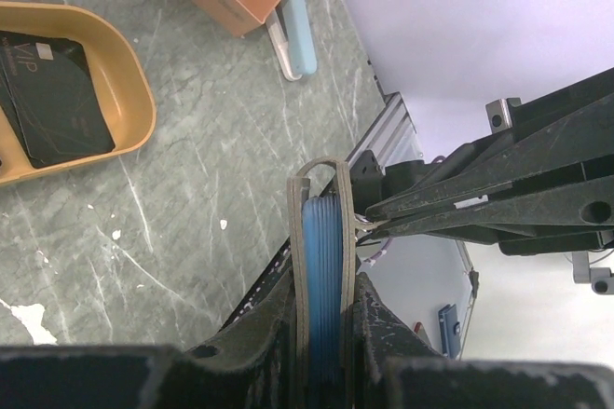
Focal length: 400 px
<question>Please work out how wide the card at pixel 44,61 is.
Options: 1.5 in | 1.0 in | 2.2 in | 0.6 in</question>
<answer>2.2 in</answer>
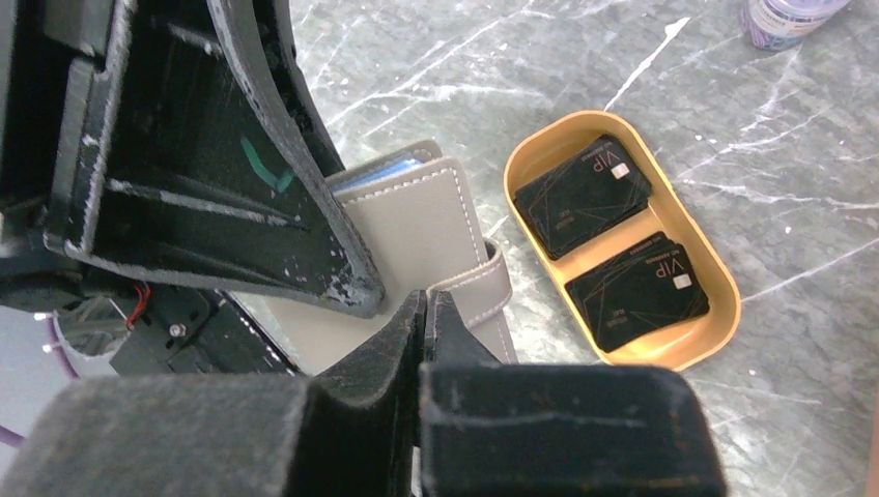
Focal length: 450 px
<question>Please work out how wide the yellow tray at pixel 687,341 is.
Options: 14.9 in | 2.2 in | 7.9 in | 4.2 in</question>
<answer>4.2 in</answer>
